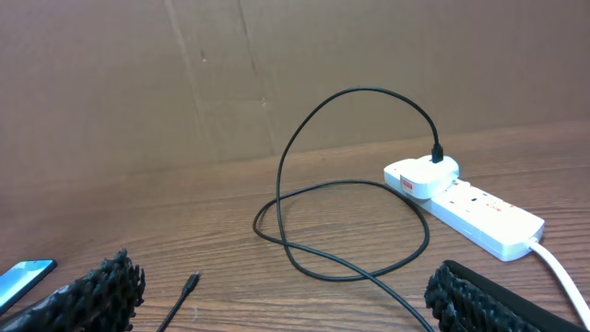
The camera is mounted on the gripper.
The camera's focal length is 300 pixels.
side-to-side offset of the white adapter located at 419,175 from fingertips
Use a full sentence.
Seen from the wrist camera, the white adapter located at 419,175 is offset from the fingertips by 15.8 cm right.
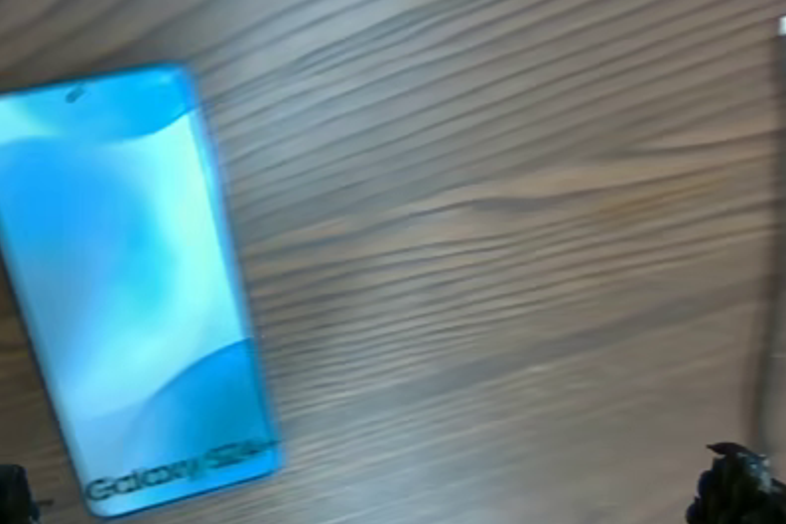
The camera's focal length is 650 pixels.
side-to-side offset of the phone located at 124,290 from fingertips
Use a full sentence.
Seen from the wrist camera, the phone located at 124,290 is offset from the fingertips by 7.7 cm left.
